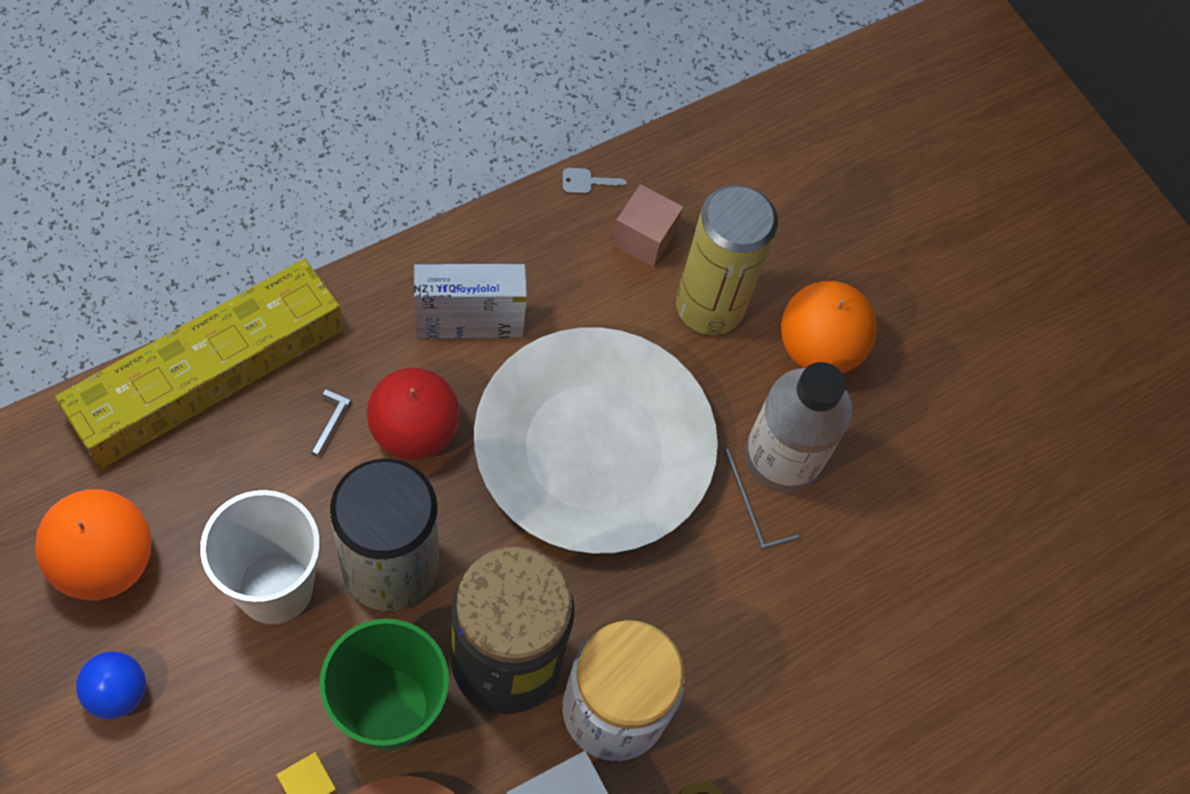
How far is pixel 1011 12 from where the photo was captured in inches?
50.93

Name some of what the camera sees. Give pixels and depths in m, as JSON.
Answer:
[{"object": "hex key", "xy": [332, 421], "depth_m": 1.078}, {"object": "bottle", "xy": [799, 428], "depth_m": 1.007}]

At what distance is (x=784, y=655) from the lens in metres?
1.044

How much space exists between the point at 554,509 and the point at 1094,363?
1.425 feet

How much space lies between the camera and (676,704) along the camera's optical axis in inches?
36.82

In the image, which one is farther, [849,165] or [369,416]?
[849,165]

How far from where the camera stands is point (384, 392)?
1.039 meters

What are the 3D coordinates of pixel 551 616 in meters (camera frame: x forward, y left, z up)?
(0.892, 0.025, -0.129)

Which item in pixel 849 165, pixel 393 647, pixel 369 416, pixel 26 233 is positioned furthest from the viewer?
pixel 26 233

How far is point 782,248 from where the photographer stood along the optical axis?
1178 mm

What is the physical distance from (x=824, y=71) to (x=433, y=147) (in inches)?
32.17

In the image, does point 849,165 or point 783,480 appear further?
point 849,165

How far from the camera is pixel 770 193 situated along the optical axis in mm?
1197

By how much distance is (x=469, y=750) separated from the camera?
0.999 meters

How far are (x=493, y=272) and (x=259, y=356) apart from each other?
0.174m

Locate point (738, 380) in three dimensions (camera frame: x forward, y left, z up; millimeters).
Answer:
(1128, -107, 12)

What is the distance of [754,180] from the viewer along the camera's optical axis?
47.28 inches

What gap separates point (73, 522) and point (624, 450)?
14.84 inches
